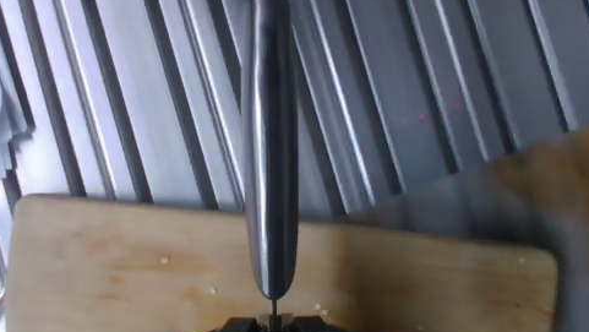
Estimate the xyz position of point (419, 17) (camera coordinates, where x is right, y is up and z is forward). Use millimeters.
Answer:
(83, 98, 370)

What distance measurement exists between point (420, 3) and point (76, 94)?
23.5 centimetres

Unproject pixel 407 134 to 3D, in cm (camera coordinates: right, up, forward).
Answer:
(7.4, 2.1, 36.5)

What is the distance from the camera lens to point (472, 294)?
341 mm

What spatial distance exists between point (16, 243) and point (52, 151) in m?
0.062

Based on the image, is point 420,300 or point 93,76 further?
point 93,76

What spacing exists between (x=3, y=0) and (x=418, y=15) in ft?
0.896

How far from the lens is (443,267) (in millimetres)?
342

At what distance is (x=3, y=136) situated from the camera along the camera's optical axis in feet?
1.157

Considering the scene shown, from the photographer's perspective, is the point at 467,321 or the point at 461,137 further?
the point at 461,137

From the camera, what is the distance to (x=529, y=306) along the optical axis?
34.2cm

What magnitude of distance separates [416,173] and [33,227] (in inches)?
9.62

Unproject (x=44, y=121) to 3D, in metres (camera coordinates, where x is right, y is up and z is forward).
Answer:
(-0.163, 0.029, 0.360)

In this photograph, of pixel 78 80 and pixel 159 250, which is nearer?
pixel 159 250

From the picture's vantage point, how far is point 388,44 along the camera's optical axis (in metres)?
0.369

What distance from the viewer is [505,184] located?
1.192 ft

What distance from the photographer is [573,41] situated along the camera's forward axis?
0.371 m

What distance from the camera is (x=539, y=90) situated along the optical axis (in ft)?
1.209

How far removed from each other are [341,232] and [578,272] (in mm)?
157

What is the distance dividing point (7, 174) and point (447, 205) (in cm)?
28.7

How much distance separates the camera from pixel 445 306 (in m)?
0.340
